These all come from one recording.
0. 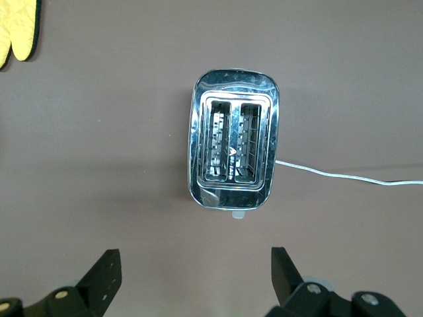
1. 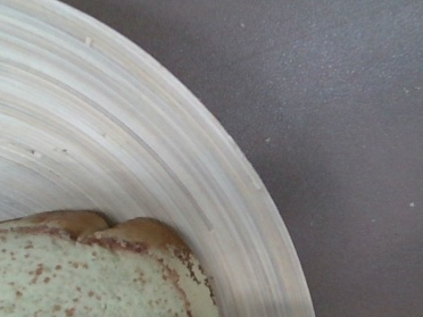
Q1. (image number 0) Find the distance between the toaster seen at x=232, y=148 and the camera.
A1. 44.9 cm

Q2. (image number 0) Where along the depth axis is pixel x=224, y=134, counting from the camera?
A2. 47.7 cm

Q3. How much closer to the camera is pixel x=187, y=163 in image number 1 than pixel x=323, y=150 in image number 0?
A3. 48.5 cm

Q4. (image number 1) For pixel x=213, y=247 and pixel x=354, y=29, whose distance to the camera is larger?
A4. pixel x=354, y=29

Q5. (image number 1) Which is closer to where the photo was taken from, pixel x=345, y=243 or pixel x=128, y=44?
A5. pixel x=128, y=44

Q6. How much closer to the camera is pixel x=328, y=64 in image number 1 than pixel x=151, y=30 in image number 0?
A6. 41.1 cm

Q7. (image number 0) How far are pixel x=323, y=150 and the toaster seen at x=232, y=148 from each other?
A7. 29.9 cm

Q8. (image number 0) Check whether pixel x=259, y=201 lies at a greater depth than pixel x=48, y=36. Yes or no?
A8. no

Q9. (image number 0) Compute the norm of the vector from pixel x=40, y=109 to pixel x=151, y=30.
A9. 32.7 cm

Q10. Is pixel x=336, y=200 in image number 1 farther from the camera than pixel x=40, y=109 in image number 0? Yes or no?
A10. no

